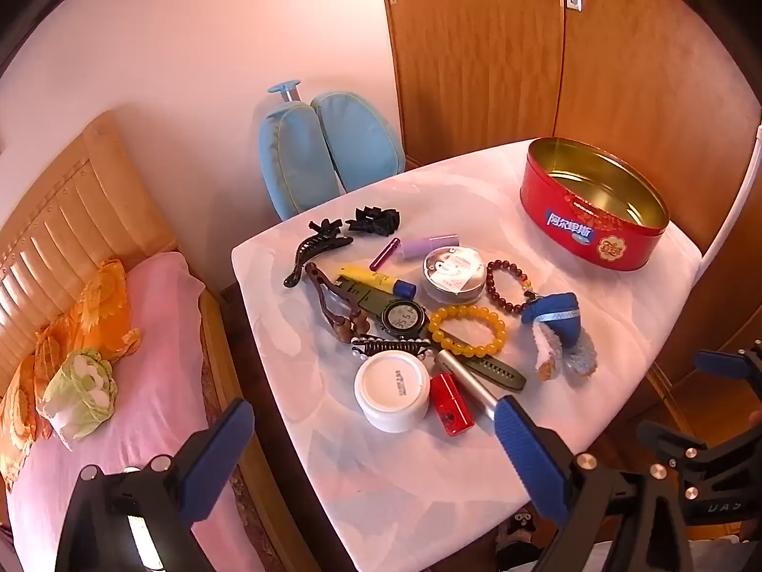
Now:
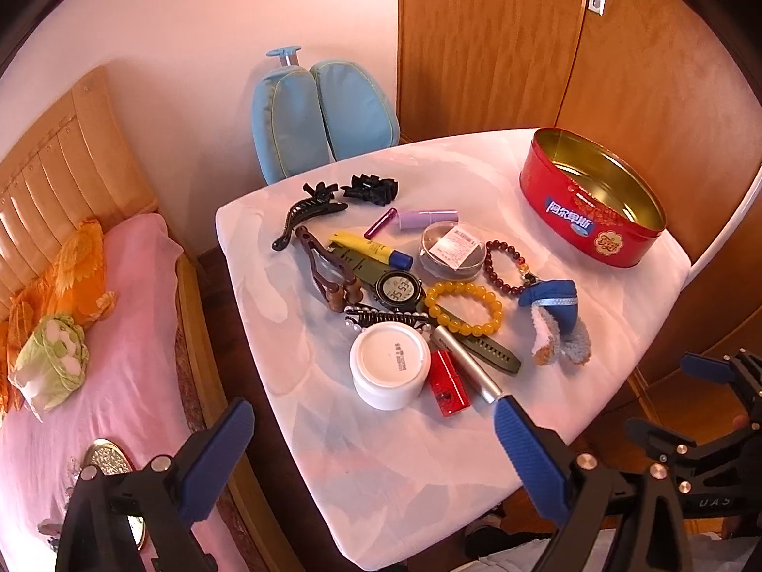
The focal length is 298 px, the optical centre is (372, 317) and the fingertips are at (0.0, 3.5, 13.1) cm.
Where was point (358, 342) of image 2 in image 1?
[361, 371]
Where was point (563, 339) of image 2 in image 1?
[568, 352]
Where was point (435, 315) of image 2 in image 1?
[438, 339]
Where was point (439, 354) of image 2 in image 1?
[442, 377]
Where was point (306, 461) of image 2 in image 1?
[321, 482]
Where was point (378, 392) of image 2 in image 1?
[381, 416]
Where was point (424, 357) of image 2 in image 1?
[423, 382]
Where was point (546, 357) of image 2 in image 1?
[548, 372]
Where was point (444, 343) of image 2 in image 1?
[448, 366]
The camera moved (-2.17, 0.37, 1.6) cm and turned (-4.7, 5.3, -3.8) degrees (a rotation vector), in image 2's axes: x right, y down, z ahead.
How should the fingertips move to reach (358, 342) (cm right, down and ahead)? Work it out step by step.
Same point in image 1: (361, 371)
Lens distortion: small
Without the rotation = (361, 371) rotated by (4.7, -5.3, 3.8) degrees = (331, 345)
Parallax in x = 331 - 358 = -27 px
Pixels from centre = 331 - 372 = -41 px
Depth = (focal length * move right - pixels from centre * move ahead) / parallax = (298 * (-2.17) - (-41) * 1.6) / (-27) = (-646.66 - (-65.6)) / (-27) = -581.06 / (-27) = 21.5 cm
Right of the camera = (x - centre x) * depth / focal length = (358 - 372) * 21.5 / 298 = -1.0 cm
Down from the camera = (y - centre y) * depth / focal length = (342 - 317) * 21.5 / 298 = 1.8 cm
From the fingertips = (right, down, depth) - fingertips = (-1.0, 1.8, 21.5) - (0.0, 3.5, 13.1) = (-1.0, -1.7, 8.4) cm
Would closing now pinch that exact spot? no
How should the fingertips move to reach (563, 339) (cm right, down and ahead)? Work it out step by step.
Same point in image 1: (568, 352)
Lens distortion: large, but it has little effect on this depth
Without the rotation = (568, 352) rotated by (4.7, -5.3, 3.8) degrees = (528, 337)
Parallax in x = 528 - 563 = -35 px
Pixels from centre = 528 - 372 = 156 px
Depth = (focal length * move right - pixels from centre * move ahead) / parallax = (298 * (-2.17) - 156 * 1.6) / (-35) = (-646.66 - 249.6) / (-35) = -896.26 / (-35) = 25.6 cm
Right of the camera: about 19.3 cm
Down from the camera: about 2.2 cm
From the fingertips = (right, down, depth) - fingertips = (19.3, 2.2, 25.6) - (0.0, 3.5, 13.1) = (19.3, -1.3, 12.5) cm
Would closing now pinch that exact spot? no
